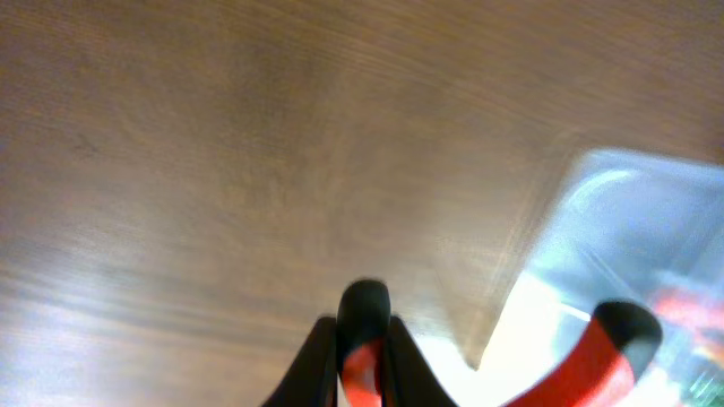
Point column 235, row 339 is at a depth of 20.7 centimetres.
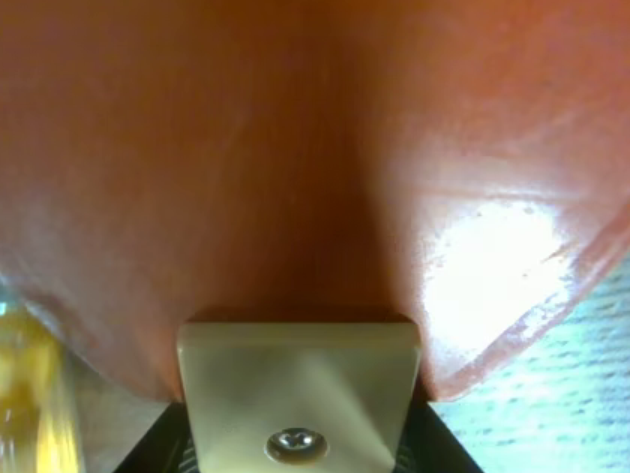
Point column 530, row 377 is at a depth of 9.9 centimetres.
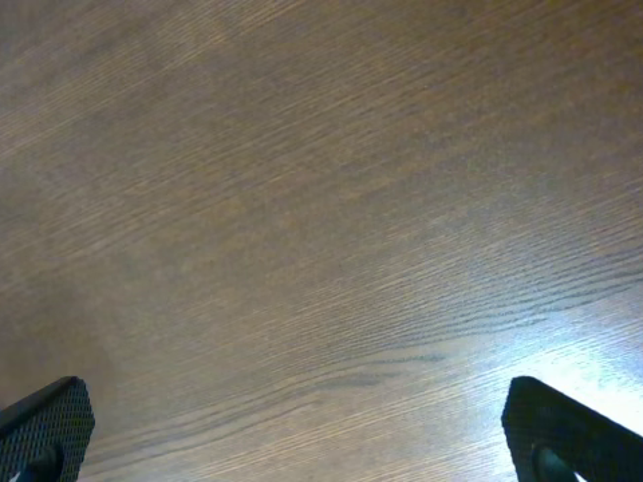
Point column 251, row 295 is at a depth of 32.7 centimetres.
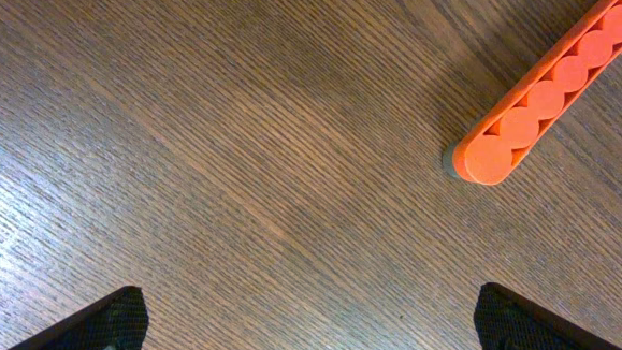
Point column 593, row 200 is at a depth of 15.3 centimetres.
